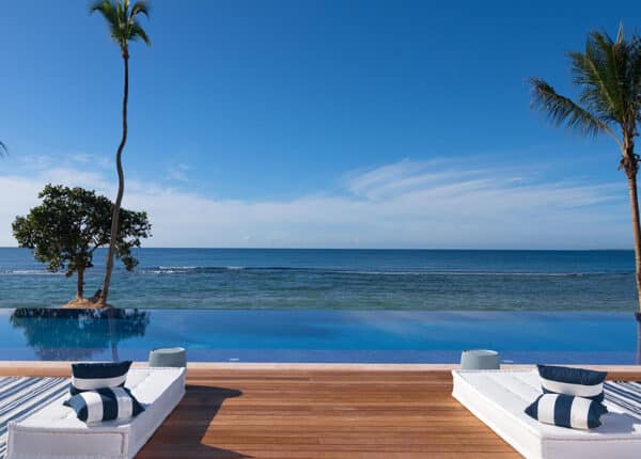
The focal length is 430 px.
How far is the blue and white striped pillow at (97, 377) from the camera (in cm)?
260.4
